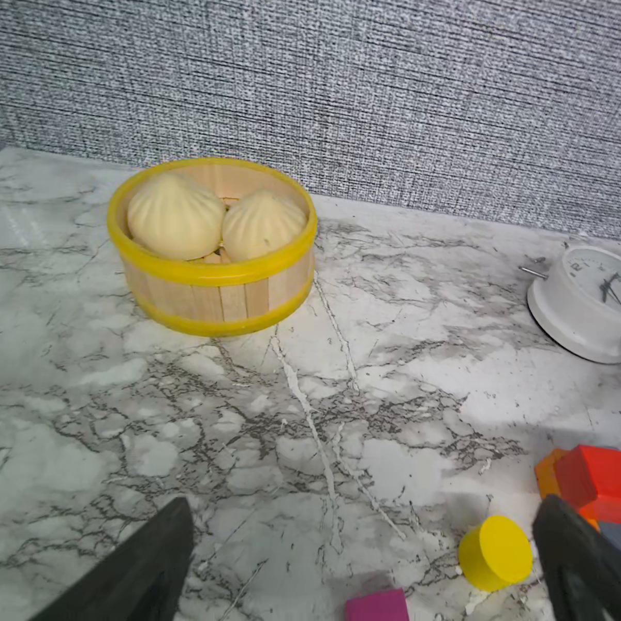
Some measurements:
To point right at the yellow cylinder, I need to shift 3 in to the right and 4 in down.
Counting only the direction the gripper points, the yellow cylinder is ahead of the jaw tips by 2 in.
